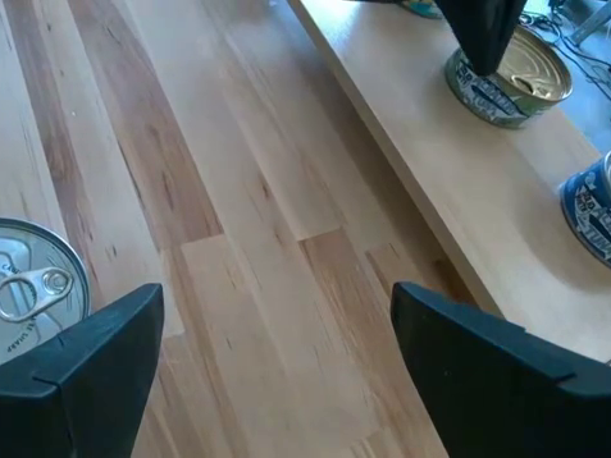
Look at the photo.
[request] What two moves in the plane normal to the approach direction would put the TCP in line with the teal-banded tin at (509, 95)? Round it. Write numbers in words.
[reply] Seven inches to the right, two inches up
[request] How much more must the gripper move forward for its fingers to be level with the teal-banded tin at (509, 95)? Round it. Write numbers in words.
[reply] Nine inches
